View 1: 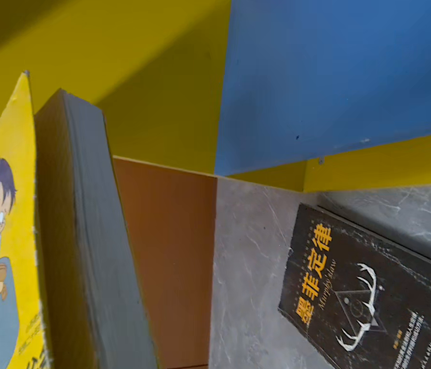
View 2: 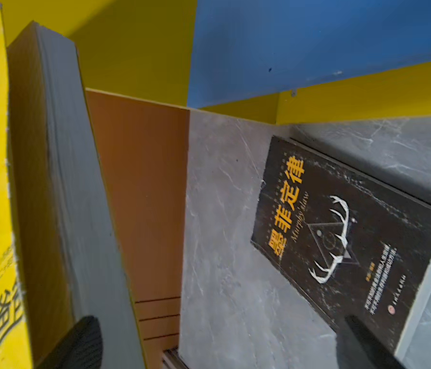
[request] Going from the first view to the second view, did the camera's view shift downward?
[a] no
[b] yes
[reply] b
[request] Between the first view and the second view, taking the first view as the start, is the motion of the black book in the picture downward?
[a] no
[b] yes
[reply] a
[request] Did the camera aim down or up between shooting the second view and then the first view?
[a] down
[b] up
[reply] b
